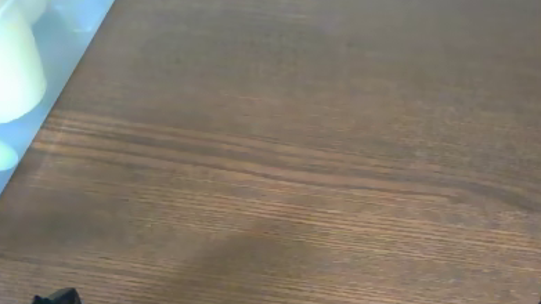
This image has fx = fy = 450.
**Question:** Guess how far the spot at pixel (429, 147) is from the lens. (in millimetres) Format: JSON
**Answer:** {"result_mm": 291}

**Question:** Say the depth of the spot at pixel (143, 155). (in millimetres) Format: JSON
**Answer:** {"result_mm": 284}

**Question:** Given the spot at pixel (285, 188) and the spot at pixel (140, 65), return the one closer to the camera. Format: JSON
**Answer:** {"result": "spot at pixel (285, 188)"}

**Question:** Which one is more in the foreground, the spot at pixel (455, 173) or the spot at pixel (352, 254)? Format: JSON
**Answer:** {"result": "spot at pixel (352, 254)"}

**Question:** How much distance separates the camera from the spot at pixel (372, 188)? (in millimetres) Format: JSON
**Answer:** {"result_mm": 269}

